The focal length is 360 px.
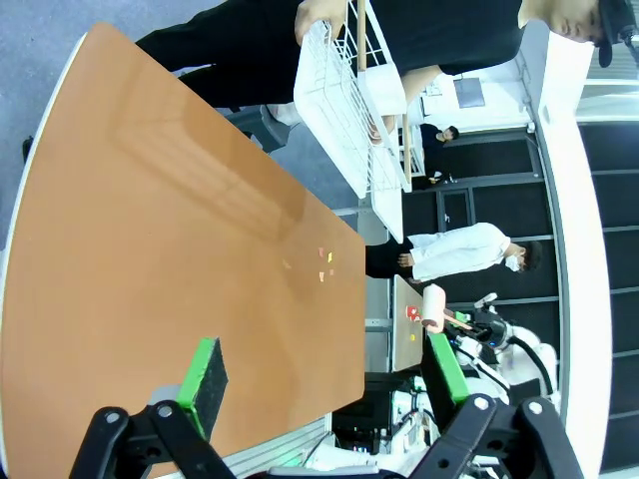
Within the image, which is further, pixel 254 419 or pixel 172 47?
pixel 172 47

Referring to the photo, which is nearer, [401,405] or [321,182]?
[401,405]

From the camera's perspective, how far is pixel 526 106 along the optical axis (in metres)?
3.327

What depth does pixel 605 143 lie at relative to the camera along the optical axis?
115.94 inches

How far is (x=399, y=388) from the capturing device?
184.6cm

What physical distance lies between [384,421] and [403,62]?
5.404ft

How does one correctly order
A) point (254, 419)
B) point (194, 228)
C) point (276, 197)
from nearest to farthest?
point (194, 228), point (254, 419), point (276, 197)

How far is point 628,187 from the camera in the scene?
2747mm

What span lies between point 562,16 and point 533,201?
10.375 feet

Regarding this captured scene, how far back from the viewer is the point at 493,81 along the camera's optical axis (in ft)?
11.482

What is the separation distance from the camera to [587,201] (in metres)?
2.886

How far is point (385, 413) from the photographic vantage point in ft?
5.624

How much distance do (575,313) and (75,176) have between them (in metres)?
3.625

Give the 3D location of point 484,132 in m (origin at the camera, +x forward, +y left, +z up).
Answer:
(3.665, -1.868, 1.272)

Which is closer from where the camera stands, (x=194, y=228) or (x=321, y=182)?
(x=194, y=228)

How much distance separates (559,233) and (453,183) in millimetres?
1261

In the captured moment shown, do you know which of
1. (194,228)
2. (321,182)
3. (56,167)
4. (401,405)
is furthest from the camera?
(321,182)

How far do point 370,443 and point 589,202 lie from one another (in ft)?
9.994

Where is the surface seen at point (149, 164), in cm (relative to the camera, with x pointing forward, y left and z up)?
(43.8, 22.6, 10.7)

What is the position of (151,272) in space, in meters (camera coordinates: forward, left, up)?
(0.432, 0.217, -0.036)

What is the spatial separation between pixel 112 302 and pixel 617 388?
3.870 meters

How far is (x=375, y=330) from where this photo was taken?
2.121 meters

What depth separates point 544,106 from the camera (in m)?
3.083
